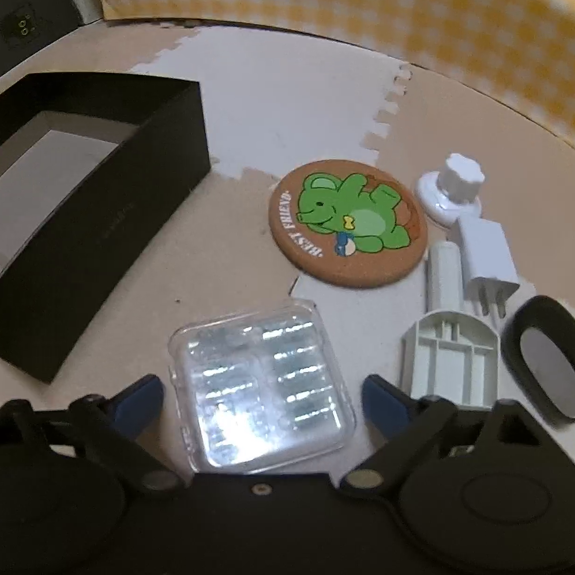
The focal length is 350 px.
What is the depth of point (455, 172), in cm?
18.8
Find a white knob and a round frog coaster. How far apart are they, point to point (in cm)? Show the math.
White knob: at (461, 178), depth ≈ 18.6 cm
Round frog coaster: at (344, 220), depth ≈ 19.9 cm
Gap in the image plane ≈ 8.2 cm
Depth gap = 19.9 - 18.6 = 1.3 cm
Distance = sqrt(gap in the image plane^2 + depth gap^2) = sqrt(8.2^2 + 1.3^2) = 8.3 cm
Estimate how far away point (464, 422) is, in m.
0.076
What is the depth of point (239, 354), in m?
0.165
